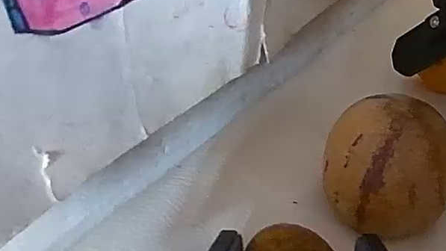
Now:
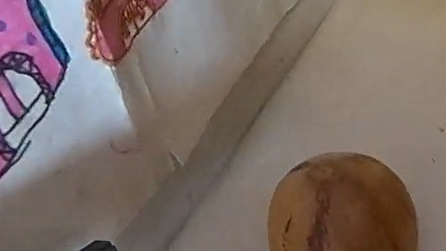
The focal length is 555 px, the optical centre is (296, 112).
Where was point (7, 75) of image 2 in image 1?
out of view
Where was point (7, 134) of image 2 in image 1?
out of view
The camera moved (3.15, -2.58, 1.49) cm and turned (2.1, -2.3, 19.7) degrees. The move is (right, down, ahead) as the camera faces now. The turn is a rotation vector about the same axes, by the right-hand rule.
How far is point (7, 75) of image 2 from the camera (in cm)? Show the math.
Same point in image 1: out of view, so can't triangulate
Estimated depth ~ 12.7 cm
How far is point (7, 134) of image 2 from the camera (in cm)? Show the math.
Same point in image 1: out of view, so can't triangulate
Estimated depth ~ 12.8 cm
